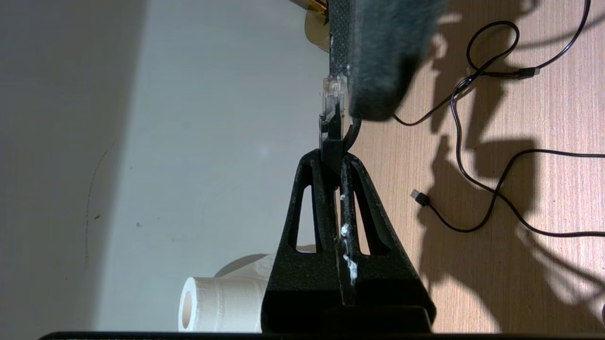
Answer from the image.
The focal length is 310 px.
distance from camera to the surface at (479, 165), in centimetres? Somewhere near 39.4 centimetres.
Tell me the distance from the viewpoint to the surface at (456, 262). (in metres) I'd estimate 0.398 metres.
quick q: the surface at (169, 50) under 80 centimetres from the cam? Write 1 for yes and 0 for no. 1
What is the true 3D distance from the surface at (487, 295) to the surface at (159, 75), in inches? About 20.1 inches apart.
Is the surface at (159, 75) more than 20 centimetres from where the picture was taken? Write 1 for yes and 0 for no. 1
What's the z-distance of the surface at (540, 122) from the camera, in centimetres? 34.9 centimetres or so.
